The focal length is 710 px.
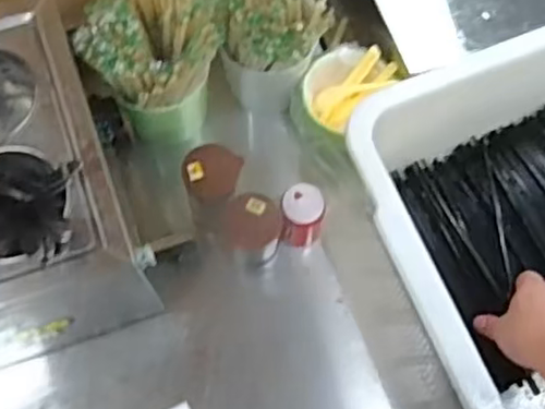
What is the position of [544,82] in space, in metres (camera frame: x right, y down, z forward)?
(0.328, -0.147, 0.862)

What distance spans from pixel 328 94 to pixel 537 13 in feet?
0.835

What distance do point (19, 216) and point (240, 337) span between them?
0.281 metres

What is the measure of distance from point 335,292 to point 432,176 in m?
0.177

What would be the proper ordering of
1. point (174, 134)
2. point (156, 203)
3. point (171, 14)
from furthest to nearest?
point (156, 203) → point (174, 134) → point (171, 14)

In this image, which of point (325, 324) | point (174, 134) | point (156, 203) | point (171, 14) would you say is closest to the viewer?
point (171, 14)

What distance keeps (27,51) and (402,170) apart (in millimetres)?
429

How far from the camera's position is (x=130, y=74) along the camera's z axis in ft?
2.153

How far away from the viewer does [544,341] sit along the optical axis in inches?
24.80

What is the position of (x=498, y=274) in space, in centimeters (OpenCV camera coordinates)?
(24.1, 7.4, 76.6)

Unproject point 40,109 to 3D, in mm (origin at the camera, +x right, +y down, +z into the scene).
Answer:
(-208, -85, 637)

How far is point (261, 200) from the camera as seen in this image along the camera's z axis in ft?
2.392

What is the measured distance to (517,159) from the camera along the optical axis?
83.5 cm

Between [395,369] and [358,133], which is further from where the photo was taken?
[395,369]

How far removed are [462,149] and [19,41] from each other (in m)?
0.502

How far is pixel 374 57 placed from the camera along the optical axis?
2.707ft

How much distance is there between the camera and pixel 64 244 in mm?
566

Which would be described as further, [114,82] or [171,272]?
[171,272]

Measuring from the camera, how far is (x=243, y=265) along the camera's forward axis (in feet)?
2.670

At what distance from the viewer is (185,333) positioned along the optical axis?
802 mm

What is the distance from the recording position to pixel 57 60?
65.5 cm

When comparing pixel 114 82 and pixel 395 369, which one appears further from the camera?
pixel 395 369

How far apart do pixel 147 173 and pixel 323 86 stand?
316 mm
